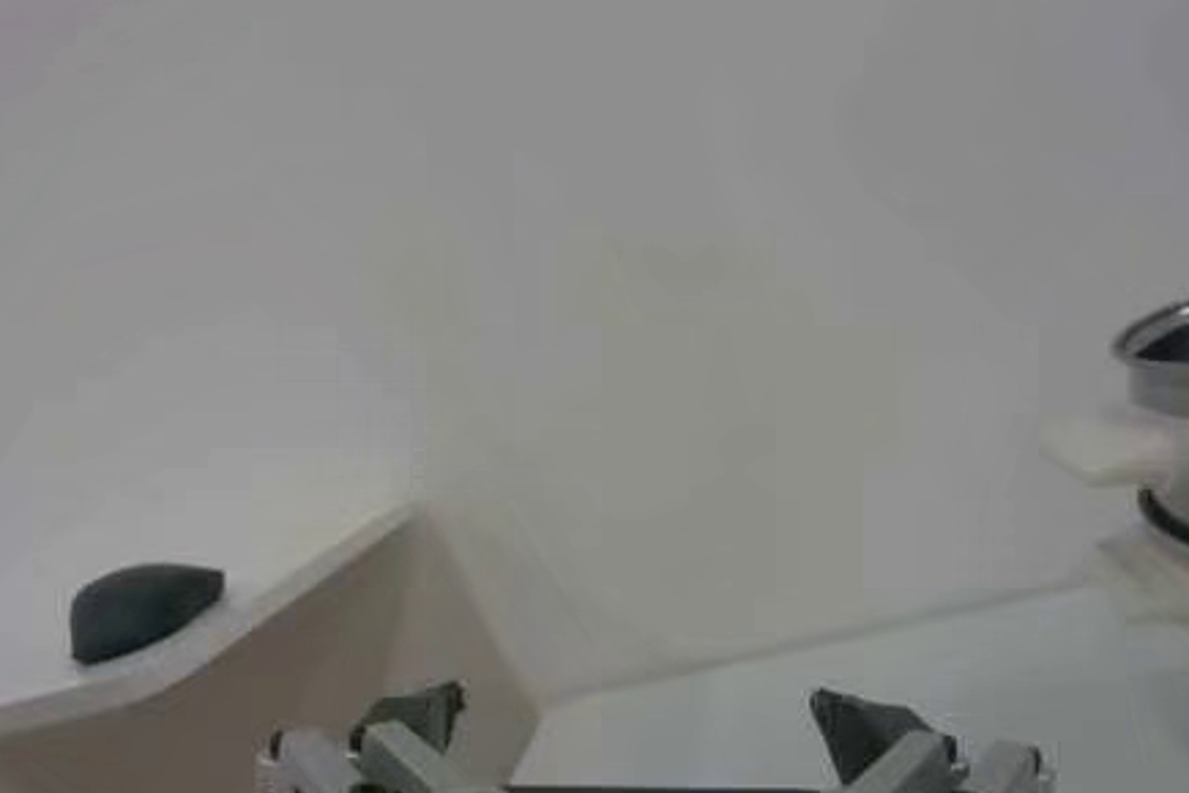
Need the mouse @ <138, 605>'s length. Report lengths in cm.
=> 9
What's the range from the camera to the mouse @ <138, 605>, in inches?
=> 19
